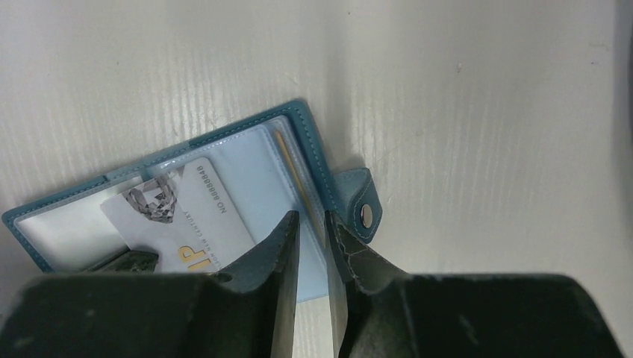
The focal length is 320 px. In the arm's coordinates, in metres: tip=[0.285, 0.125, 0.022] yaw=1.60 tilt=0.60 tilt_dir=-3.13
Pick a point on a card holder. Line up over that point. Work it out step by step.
Card holder: at (262, 152)
Where the gripper would land: (311, 207)
Error right in the image ≈ -0.022 m
Error up in the image ≈ 0.029 m
Image right, in the arm's axes = (cos(yaw), sin(yaw)) = (cos(1.60), sin(1.60)) = (-0.029, 1.000)
Image up, in the arm's axes = (-sin(yaw), cos(yaw)) = (-1.000, -0.029)
Move = error right × image right + error up × image up = -0.022 × (-0.029, 1.000) + 0.029 × (-1.000, -0.029) = (-0.028, -0.023) m
Target = tip + move = (0.285, 0.125) + (-0.028, -0.023) = (0.257, 0.102) m
Distance to move = √((-0.028)² + (-0.023)²) = 0.036 m
Lined up before moving (within 0.02 m)? 0.036 ≥ 0.02, so no
